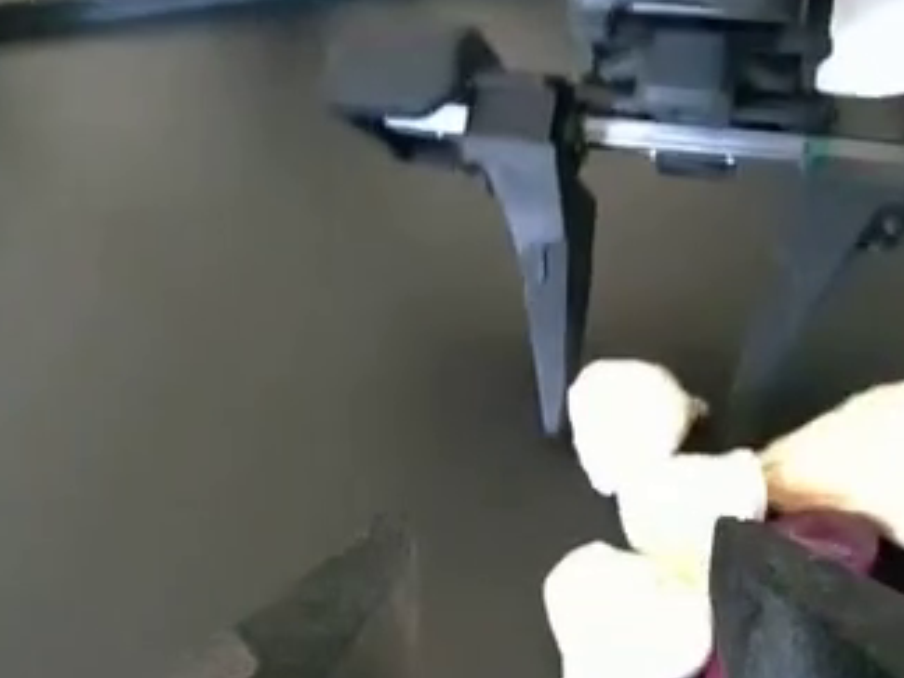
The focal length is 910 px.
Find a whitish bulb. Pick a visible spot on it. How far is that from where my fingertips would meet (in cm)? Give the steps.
Where the fingertips would meet: pixel (568, 557), depth ≈ 11.0 cm
Whitish bulb: pixel (634, 411), depth ≈ 21.9 cm
Ahead = object depth − fingertip depth = 21.9 − 11.0 = 10.9 cm
Right of the fingertips ≈ 2.6 cm
Down from the fingertips ≈ -1.6 cm
Distance = √(ahead² + right² + down²) = √(10.9² + 2.6² + (-1.6)²) = 11.3 cm
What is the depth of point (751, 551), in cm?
9.3
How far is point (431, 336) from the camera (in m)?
0.285
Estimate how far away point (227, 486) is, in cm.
25.3
